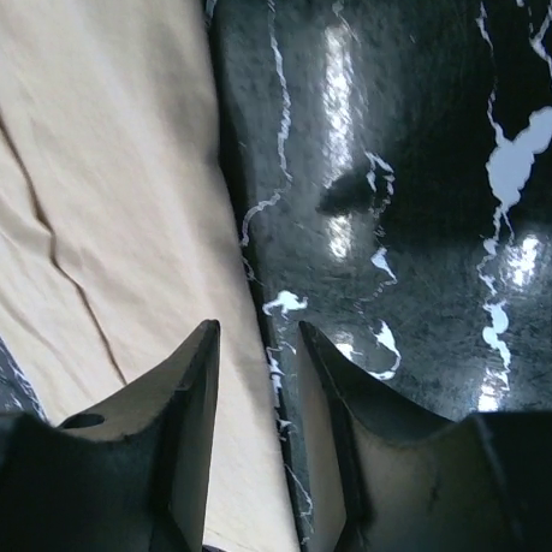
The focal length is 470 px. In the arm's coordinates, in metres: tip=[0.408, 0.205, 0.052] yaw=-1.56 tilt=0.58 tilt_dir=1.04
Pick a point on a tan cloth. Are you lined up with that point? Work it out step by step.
Tan cloth: at (47, 106)
Where the gripper would land: (310, 267)
Gap right in the picture ~ -0.119 m
Gap up in the picture ~ 0.048 m
Picture right, in the arm's axes = (cos(yaw), sin(yaw)) = (cos(-1.56), sin(-1.56)) = (0.011, -1.000)
Picture up, in the arm's axes = (-sin(yaw), cos(yaw)) = (1.000, 0.011)
Move = gap right * picture right + gap up * picture up = -0.119 * (0.011, -1.000) + 0.048 * (1.000, 0.011) = (0.047, 0.120) m
Target = tip + move = (0.408, 0.205) + (0.047, 0.120) = (0.455, 0.325) m
Distance to move = sqrt(0.047**2 + 0.120**2) = 0.129 m
Lined up (within 0.02 m)? 0.129 >= 0.02, so no
